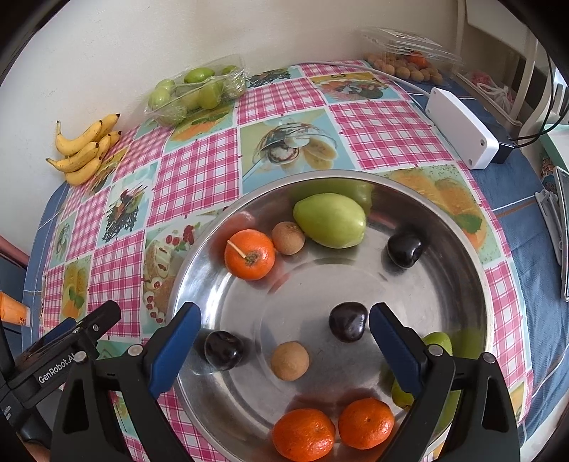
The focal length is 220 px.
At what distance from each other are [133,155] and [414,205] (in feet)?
1.380

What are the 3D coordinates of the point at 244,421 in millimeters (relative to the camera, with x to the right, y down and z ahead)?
(-28, 131, 120)

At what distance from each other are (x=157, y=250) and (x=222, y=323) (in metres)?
0.110

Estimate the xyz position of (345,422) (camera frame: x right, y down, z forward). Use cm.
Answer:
(3.8, 10.8, 9.6)

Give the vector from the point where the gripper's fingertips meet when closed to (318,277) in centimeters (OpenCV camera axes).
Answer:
(2.5, -1.1, 3.2)

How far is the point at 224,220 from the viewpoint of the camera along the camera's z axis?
0.159m

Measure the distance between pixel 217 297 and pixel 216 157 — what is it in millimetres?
167

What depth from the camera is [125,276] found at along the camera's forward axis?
200 millimetres

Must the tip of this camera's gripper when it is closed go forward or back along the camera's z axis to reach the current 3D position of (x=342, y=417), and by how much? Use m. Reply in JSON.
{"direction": "back", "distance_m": 0.028}

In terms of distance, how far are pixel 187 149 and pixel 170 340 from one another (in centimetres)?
26.6

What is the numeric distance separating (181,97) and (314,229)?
11.80 inches

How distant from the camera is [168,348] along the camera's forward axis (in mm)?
71

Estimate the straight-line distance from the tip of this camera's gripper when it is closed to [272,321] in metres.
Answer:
0.034

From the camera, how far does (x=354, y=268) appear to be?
6.23 inches

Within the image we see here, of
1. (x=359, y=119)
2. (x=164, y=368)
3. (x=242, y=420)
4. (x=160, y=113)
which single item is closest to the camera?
(x=164, y=368)

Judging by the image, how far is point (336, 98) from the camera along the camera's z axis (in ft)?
0.799

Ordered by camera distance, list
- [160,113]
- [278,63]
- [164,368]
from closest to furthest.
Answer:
1. [164,368]
2. [160,113]
3. [278,63]

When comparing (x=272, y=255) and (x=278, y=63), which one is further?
(x=278, y=63)

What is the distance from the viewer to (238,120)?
25.9 centimetres

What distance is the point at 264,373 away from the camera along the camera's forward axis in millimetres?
139

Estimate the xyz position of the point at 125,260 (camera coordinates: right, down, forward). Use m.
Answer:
(-0.187, 0.019, 0.208)

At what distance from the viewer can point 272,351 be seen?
0.146 metres

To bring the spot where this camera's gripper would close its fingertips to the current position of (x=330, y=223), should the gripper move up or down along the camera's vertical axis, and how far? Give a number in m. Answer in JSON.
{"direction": "up", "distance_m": 0.050}

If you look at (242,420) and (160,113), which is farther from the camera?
(160,113)

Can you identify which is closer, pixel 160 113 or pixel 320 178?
pixel 320 178

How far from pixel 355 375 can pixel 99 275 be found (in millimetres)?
309

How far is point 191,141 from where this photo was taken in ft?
0.868
